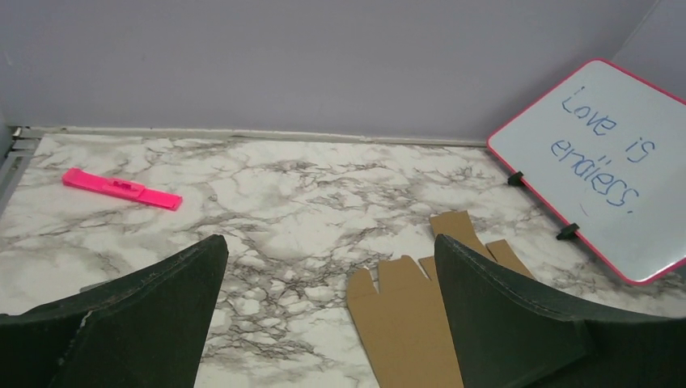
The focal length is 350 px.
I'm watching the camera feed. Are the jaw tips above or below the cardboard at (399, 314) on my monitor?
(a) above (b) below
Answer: a
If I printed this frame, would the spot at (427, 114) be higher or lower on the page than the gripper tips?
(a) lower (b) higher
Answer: b
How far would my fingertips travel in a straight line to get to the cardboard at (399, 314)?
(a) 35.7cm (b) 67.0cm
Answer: a
